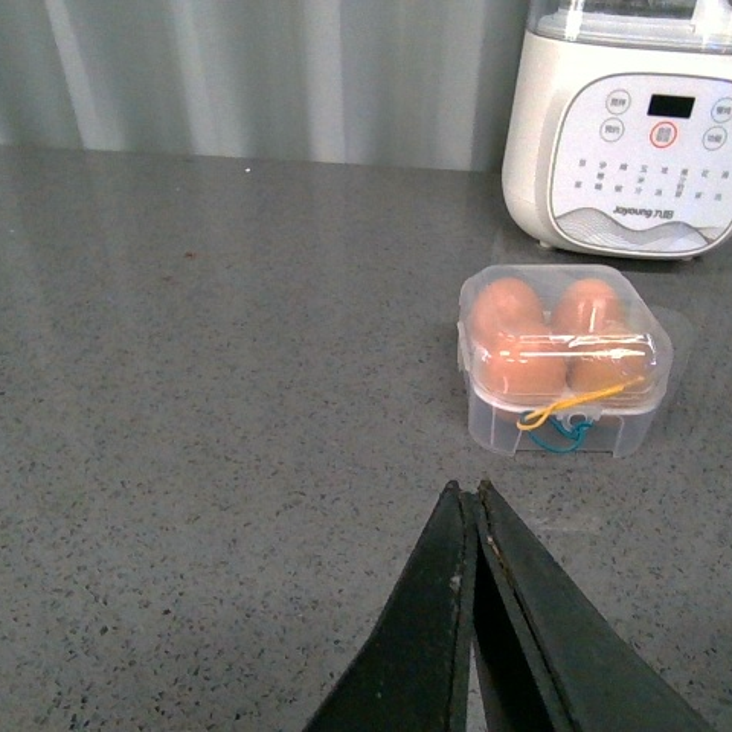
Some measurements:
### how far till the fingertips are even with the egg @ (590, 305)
Looks like 22.7 cm.

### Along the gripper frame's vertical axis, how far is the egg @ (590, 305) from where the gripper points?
You'd move 6.3 cm down.

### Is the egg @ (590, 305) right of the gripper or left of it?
Right.

